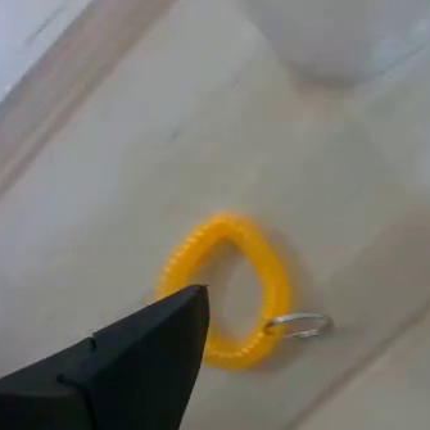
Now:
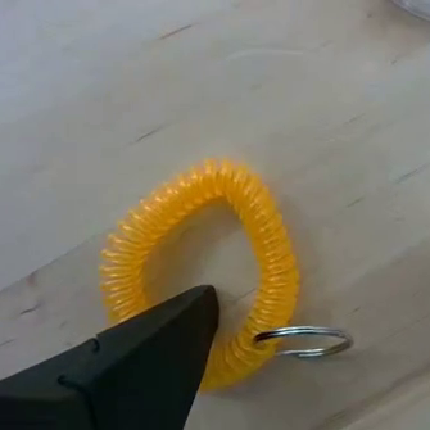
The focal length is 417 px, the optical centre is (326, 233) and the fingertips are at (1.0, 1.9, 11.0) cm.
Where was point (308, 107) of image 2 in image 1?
[270, 163]
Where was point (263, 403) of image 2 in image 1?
[283, 375]
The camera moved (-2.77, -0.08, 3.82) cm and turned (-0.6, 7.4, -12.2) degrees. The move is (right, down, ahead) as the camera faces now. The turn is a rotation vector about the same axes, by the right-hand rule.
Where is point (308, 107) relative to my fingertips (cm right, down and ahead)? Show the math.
Same point in image 1: (270, 163)
Lens distortion: small
With the camera's turn undone = (270, 163) rotated by (0.6, -7.4, 12.2) degrees = (231, 140)
Parallax in x = 231 − 308 = -77 px
Pixels from centre = 231 − 326 = -95 px
Depth = (focal length × move right − pixels from centre × move ahead) ÷ parallax = (417 × (-2.77) − (-95) × 3.82) ÷ (-77) = (-1155.09 − (-362.9)) ÷ (-77) = -792.19 ÷ (-77) = 10.3 cm
Right of the camera = (x − centre x) × depth ÷ focal length = (308 − 326) × 10.3 ÷ 417 = -0.4 cm
Down from the camera = (y − centre y) × depth ÷ focal length = (107 − 233) × 10.3 ÷ 417 = -3.1 cm
Offset = (right, down, depth) − fingertips = (-0.4, -3.1, 10.3) − (1.0, 1.9, 11.0) = (-1.4, -5.0, -0.7) cm
Between the fingers? no
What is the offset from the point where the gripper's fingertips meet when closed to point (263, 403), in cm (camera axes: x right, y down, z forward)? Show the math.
Same point in image 1: (283, 375)
Lens distortion: small
With the camera's turn undone = (283, 375) rotated by (0.6, -7.4, 12.2) degrees = (199, 356)
Parallax in x = 199 − 263 = -64 px
Pixels from centre = 199 − 326 = -127 px
Depth = (focal length × move right − pixels from centre × move ahead) ÷ parallax = (417 × (-2.77) − (-127) × 3.82) ÷ (-64) = (-1155.09 − (-485.14)) ÷ (-64) = -669.95 ÷ (-64) = 10.5 cm
Right of the camera = (x − centre x) × depth ÷ focal length = (263 − 326) × 10.5 ÷ 417 = -1.6 cm
Down from the camera = (y − centre y) × depth ÷ focal length = (403 − 233) × 10.5 ÷ 417 = 4.3 cm
Offset = (right, down, depth) − fingertips = (-1.6, 4.3, 10.5) − (1.0, 1.9, 11.0) = (-2.6, 2.4, -0.5) cm
Between the fingers? no
